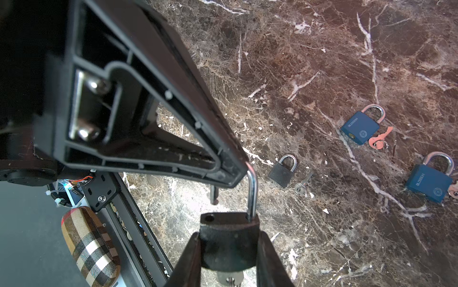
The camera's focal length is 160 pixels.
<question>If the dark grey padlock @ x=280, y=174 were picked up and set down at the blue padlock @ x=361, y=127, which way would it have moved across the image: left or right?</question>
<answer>right</answer>
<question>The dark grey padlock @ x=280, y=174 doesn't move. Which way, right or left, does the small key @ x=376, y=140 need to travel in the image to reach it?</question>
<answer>left</answer>
